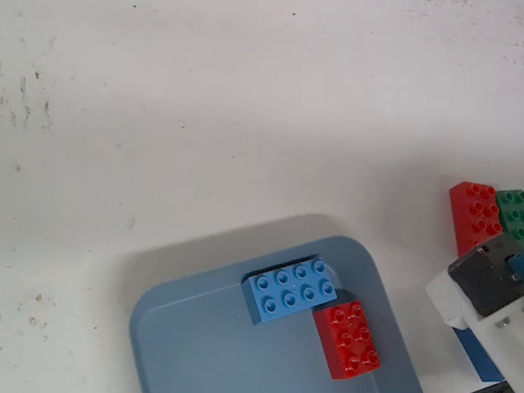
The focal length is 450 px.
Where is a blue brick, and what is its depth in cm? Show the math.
Location: (289, 289)
Edges: (246, 301), (329, 277)
Apparent size = √((329 − 246)² + (301 − 277)²) = 86 px
Actual size ≈ 6.6 cm
Depth = focal length × actual size ÷ apparent size = 450 × 6.6 ÷ 86 = 34.5 cm
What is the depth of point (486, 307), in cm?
25.2
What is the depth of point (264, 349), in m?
0.34
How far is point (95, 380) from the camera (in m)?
0.30
